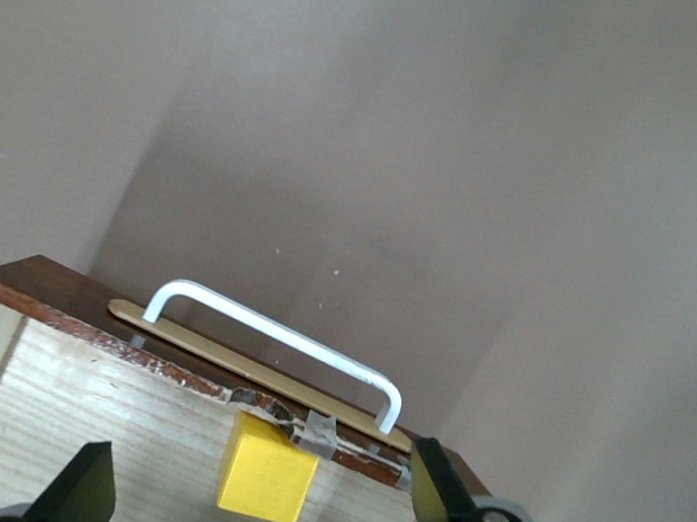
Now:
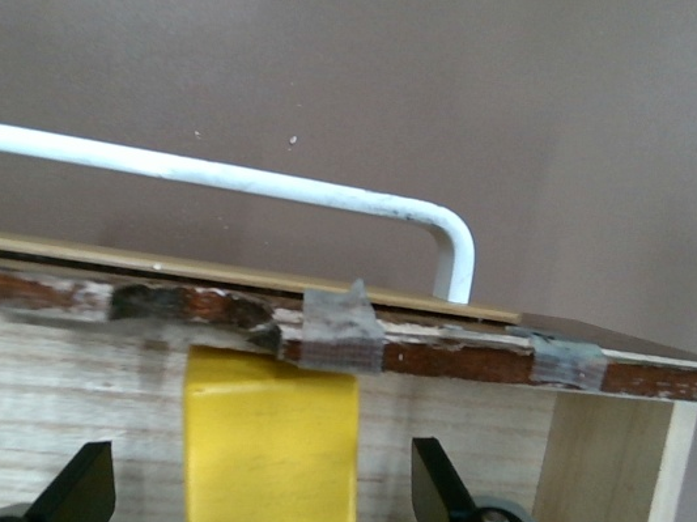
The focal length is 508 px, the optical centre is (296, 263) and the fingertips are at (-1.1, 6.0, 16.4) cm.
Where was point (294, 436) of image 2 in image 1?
[282, 472]
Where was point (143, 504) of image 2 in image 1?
[188, 473]
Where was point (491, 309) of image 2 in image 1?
[397, 441]
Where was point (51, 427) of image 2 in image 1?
[158, 418]
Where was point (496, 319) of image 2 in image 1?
[397, 448]
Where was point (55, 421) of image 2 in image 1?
[161, 417]
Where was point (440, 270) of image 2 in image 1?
[381, 409]
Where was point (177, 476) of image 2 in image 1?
[211, 465]
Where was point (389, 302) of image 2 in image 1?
[348, 424]
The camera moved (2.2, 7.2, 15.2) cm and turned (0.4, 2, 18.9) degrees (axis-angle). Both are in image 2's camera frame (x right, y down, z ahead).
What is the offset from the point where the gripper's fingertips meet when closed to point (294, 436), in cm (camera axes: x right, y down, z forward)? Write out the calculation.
Same point in image 1: (282, 472)
Lens distortion: small
Without the rotation = (282, 472) rotated by (-0.4, -2, -18.9) degrees = (334, 472)
Parallax in x = 334 - 294 = 40 px
Pixels from centre = 334 - 296 = 38 px
Depth = (focal length * move right - pixels from centre * move ahead) / parallax = (508 * 2.2 - 38 * 15.2) / 40 = (1117.6 - 577.6) / 40 = 540 / 40 = 13.5 cm
Right of the camera = (x - centre x) * depth / focal length = (294 - 296) * 13.5 / 508 = -0.1 cm
Down from the camera = (y - centre y) * depth / focal length = (436 - 263) * 13.5 / 508 = 4.6 cm
Offset = (right, down, depth) - fingertips = (-0.1, 4.6, 13.5) - (-1.1, 6.0, 16.4) = (1.0, -1.4, -2.9) cm
Would closing now pinch that exact spot? maybe
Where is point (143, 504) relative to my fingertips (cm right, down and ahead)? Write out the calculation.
Same point in image 1: (188, 473)
Lens distortion: small
Without the rotation = (188, 473) rotated by (-0.4, -2, -18.9) degrees = (245, 505)
Parallax in x = 245 - 143 = 102 px
Pixels from centre = 245 - 296 = -51 px
Depth = (focal length * move right - pixels from centre * move ahead) / parallax = (508 * 2.2 - (-51) * 15.2) / 102 = (1117.6 - (-775.2)) / 102 = 1892.8 / 102 = 18.6 cm
Right of the camera = (x - centre x) * depth / focal length = (143 - 296) * 18.6 / 508 = -5.6 cm
Down from the camera = (y - centre y) * depth / focal length = (504 - 263) * 18.6 / 508 = 8.8 cm
Offset = (right, down, depth) - fingertips = (-5.6, 8.8, 18.6) - (-1.1, 6.0, 16.4) = (-4.5, 2.8, 2.2) cm
Would closing now pinch that exact spot? no
